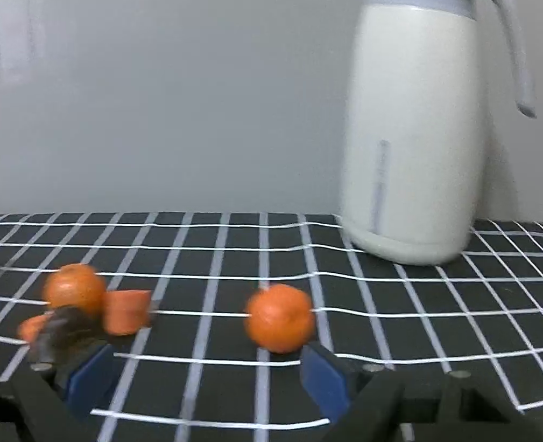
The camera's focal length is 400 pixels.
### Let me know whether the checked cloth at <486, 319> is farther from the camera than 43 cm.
no

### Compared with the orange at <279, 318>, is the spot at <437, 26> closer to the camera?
no

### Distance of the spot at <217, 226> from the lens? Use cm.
roughly 38.9 cm

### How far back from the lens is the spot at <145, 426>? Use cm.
roughly 17.4 cm

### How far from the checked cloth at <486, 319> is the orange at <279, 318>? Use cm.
roughly 16.4 cm

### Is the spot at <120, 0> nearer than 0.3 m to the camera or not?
no

